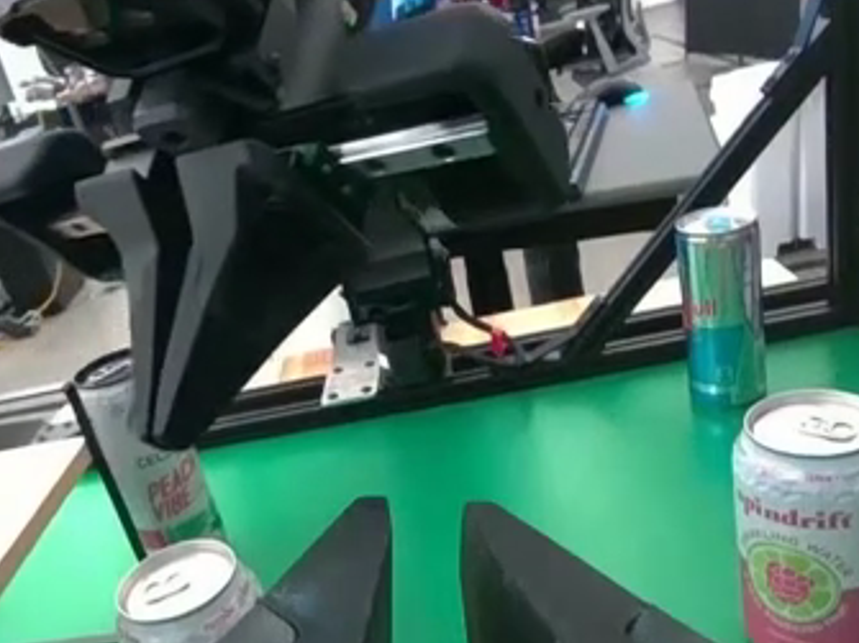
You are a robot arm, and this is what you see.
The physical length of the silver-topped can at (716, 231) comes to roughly 13.9 cm.
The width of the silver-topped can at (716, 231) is 5.0 cm.
